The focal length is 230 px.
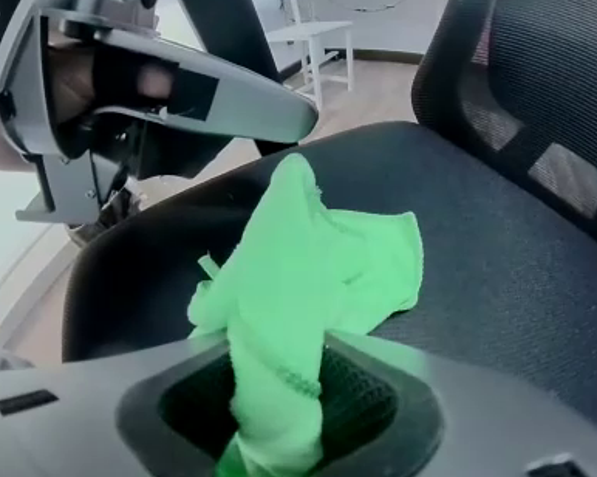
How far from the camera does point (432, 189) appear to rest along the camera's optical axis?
0.206m

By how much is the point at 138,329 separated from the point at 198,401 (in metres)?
0.103

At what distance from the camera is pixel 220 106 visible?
8.9 centimetres

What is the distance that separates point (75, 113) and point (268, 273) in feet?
0.384

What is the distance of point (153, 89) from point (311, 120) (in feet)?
0.259

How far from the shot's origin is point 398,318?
15.3 cm

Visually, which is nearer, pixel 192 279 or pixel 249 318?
pixel 249 318

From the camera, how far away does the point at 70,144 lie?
79 millimetres

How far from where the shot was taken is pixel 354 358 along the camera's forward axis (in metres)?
0.080

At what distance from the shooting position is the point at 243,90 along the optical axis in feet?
0.292

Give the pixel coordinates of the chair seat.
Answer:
(531, 276)

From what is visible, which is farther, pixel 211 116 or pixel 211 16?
pixel 211 16

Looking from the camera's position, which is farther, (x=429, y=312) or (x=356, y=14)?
(x=356, y=14)

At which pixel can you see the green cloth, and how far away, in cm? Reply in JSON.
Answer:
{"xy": [314, 260], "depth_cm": 10.5}

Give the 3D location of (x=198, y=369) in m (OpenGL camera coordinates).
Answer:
(-0.032, -0.044, -0.069)

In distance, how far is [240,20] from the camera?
0.516 ft

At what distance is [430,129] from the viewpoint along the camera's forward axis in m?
0.284

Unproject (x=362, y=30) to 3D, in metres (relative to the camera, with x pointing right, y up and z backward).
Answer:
(0.544, 1.640, -1.411)

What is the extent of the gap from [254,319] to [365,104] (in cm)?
151.5
